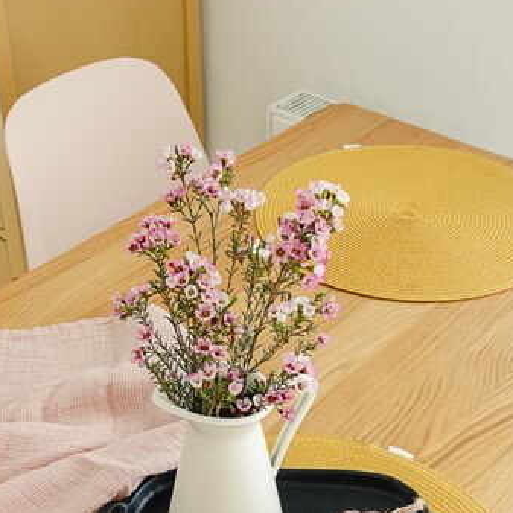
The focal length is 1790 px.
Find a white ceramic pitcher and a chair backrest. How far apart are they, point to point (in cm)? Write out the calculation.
White ceramic pitcher: pixel (227, 489), depth ≈ 147.1 cm
Chair backrest: pixel (92, 149), depth ≈ 230.1 cm
Gap across the image ≈ 42.6 cm
Depth gap = 230.1 − 147.1 = 83.0 cm
Total distance = √(gap across the image² + depth gap²) = √(42.6² + 83.0²) = 93.3 cm
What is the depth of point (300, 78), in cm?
282.7
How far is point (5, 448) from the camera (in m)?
1.67
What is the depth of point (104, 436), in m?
1.69
